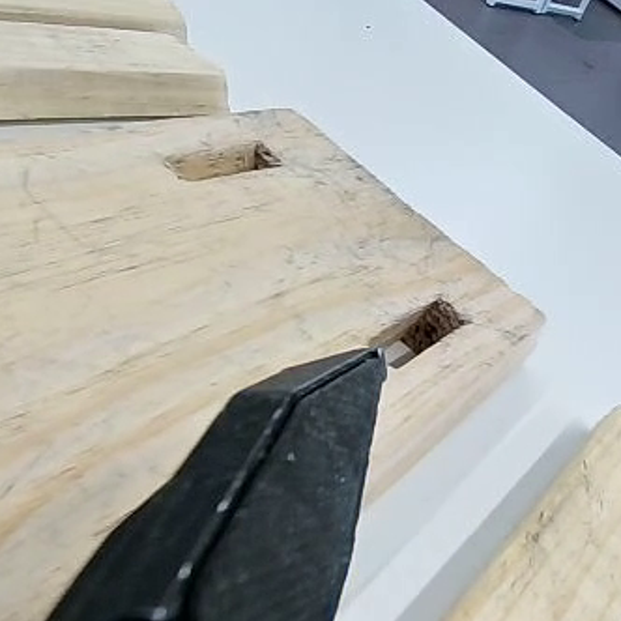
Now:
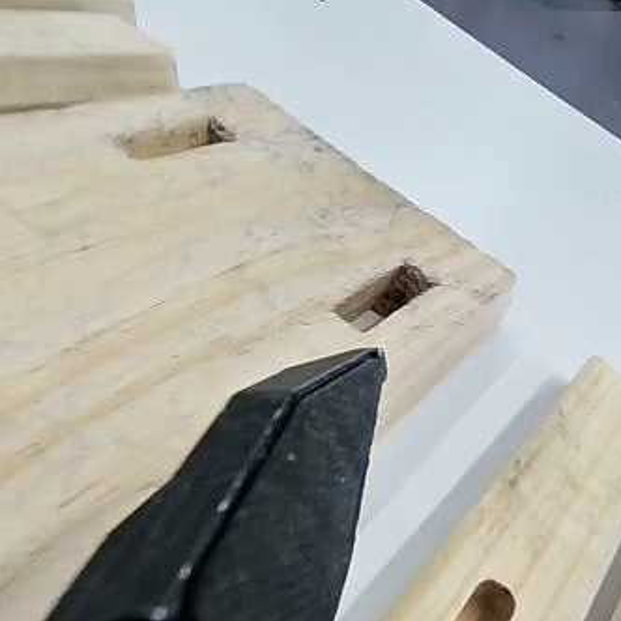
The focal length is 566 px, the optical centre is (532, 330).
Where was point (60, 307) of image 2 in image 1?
[103, 330]
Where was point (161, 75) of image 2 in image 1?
[212, 95]
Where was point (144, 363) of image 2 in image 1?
[182, 392]
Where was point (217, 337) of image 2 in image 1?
[254, 368]
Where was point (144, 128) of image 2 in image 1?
[194, 149]
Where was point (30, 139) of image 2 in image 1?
[84, 154]
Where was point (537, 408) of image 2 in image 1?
[559, 453]
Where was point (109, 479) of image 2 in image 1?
hidden
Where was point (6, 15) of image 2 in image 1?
[66, 26]
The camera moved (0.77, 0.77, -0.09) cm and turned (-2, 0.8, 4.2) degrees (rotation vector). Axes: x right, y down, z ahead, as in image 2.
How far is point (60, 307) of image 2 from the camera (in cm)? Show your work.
Match in image 1: (103, 330)
Lens distortion: small
Without the rotation = (103, 330) rotated by (2, -0.8, -4.2) degrees = (91, 342)
Disparity in y = 342 − 307 = 35 px
Pixels from centre = 342 − 330 = 12 px
Depth = (focal length × move down − pixels from centre × move ahead) ÷ disparity = (566 × 0.77 − 12 × (-0.09)) ÷ 35 = (435.82 − (-1.08)) ÷ 35 = 436.9 ÷ 35 = 12.5 cm
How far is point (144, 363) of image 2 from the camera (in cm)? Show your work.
Match in image 1: (182, 392)
Lens distortion: small
Without the rotation = (182, 392) rotated by (2, -0.8, -4.2) degrees = (177, 398)
Disparity in y = 398 − 363 = 35 px
Pixels from centre = 398 − 330 = 68 px
Depth = (focal length × move down − pixels from centre × move ahead) ÷ disparity = (566 × 0.77 − 68 × (-0.09)) ÷ 35 = (435.82 − (-6.12)) ÷ 35 = 441.94 ÷ 35 = 12.6 cm
